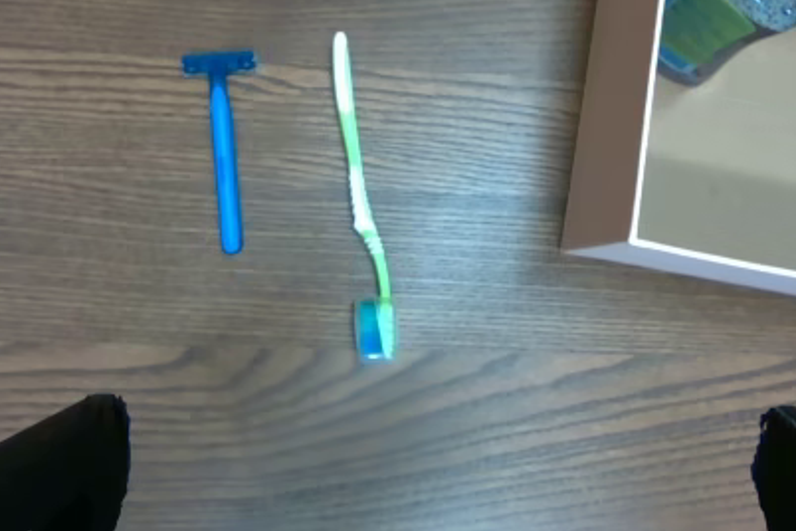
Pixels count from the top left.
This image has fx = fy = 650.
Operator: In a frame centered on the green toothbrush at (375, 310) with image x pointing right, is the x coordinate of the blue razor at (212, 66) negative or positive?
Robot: negative
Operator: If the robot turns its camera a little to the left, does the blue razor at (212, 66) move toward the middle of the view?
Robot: yes
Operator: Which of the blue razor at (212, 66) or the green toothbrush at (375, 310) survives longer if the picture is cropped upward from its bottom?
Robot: the blue razor
